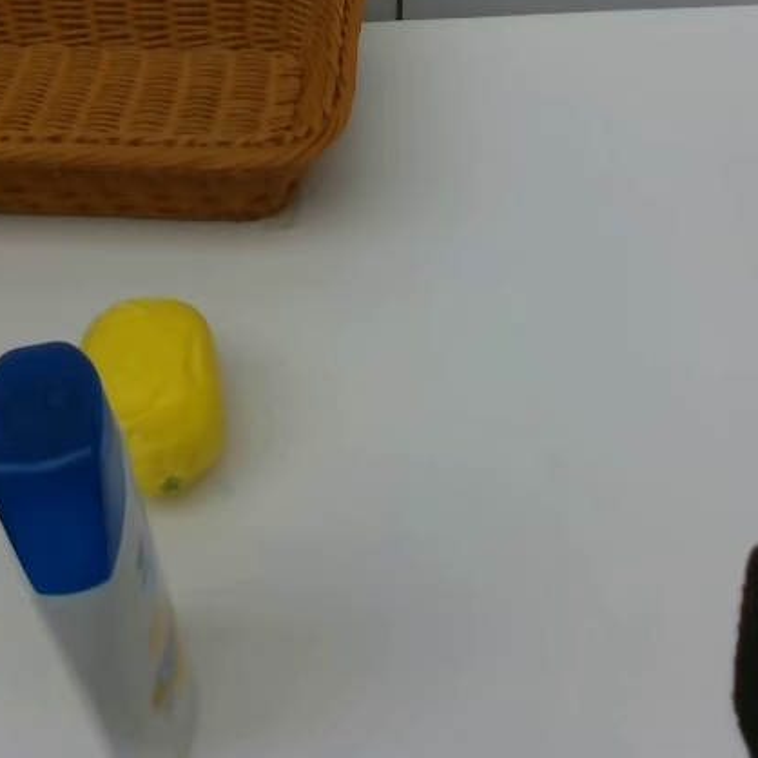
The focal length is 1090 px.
### Where should a highlight box go to cover the lemon, left or right?
Left.

### In a depth map from this camera where larger values mean farther, would the blue-capped bottle near [49, 445] have a larger value than the lemon?
No.

### Suppose a depth-based mist overlay is applied to the picture. Which of the blue-capped bottle near [49, 445] or the lemon would be hidden less by the mist?
The blue-capped bottle.

### To approach the blue-capped bottle near [49, 445] from its side facing toward the gripper, should you come in from the right or left, in the camera's view?
Right.

### Nudging the lemon so it sits nearer the image's vertical centre line means moving it which way, right or left?
Right.

